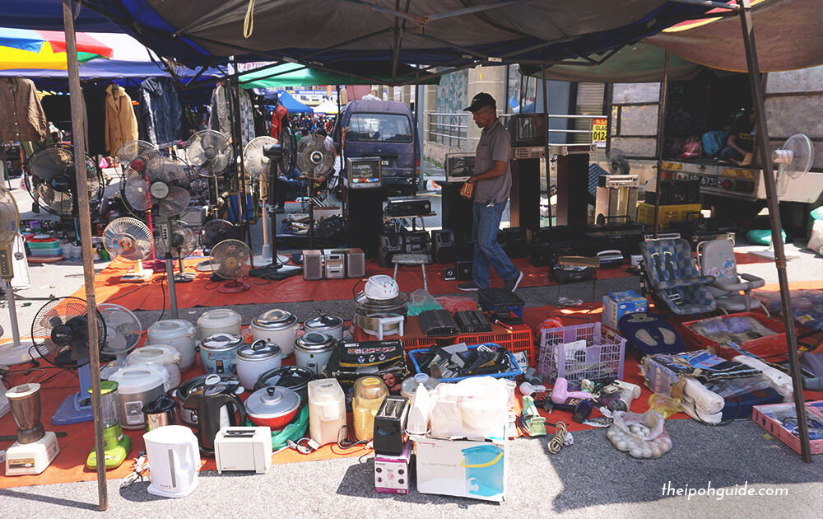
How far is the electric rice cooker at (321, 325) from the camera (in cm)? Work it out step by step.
Opposite edges: (304, 321), (342, 329)
Real size ~ 33.2 cm
Size in pixels = sqrt((342 - 304)**2 + (329 - 321)**2) = 39 px
Focal length ~ 540 px
Distance from the camera = focal length * real size / size in pixels = 540 * 33.2 / 39 = 459.7 cm
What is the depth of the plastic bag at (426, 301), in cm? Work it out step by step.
Opposite edges: (407, 305), (441, 305)
Real size ~ 35.2 cm
Size in pixels = 441 - 407 = 34 px
Distance from the camera = focal length * real size / size in pixels = 540 * 35.2 / 34 = 559.1 cm
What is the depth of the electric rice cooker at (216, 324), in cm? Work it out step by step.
Opposite edges: (198, 326), (241, 319)
Real size ~ 38.6 cm
Size in pixels = sqrt((241 - 198)**2 + (326 - 319)**2) = 44 px
Distance from the camera = focal length * real size / size in pixels = 540 * 38.6 / 44 = 473.7 cm
